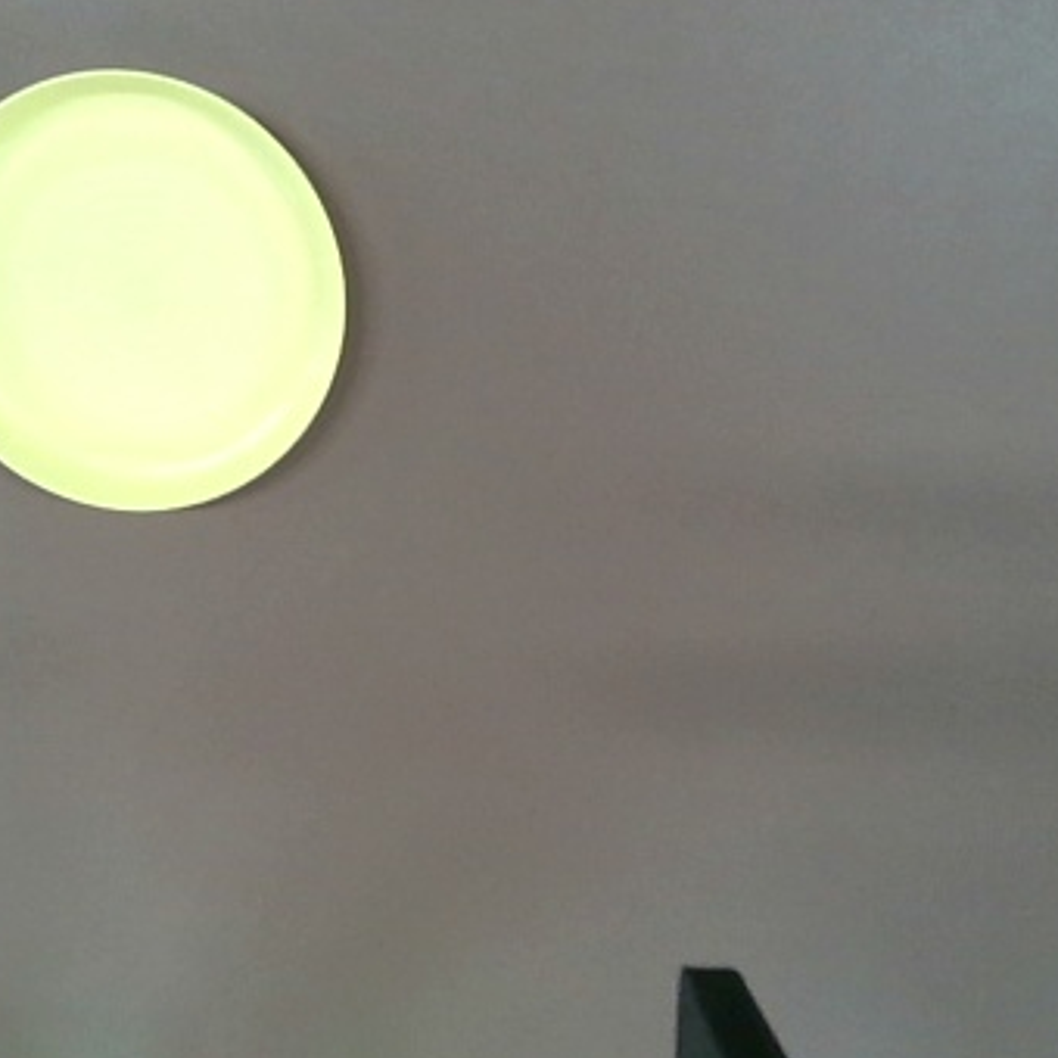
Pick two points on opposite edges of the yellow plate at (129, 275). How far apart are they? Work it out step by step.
Physical span ≈ 18.6 cm
Edge pixels: (127, 73), (127, 508)
Span in the image = 508 - 73 = 435 px
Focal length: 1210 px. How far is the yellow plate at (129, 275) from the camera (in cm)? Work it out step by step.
Distance from the camera = focal length * physical span / span in the image = 1210 * 18.6 / 435 = 51.7 cm
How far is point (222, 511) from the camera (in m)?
0.562
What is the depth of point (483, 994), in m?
0.649
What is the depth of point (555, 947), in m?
0.639
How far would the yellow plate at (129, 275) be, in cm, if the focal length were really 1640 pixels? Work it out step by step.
Distance from the camera = focal length * physical span / span in the image = 1640 * 18.6 / 435 = 70.1 cm
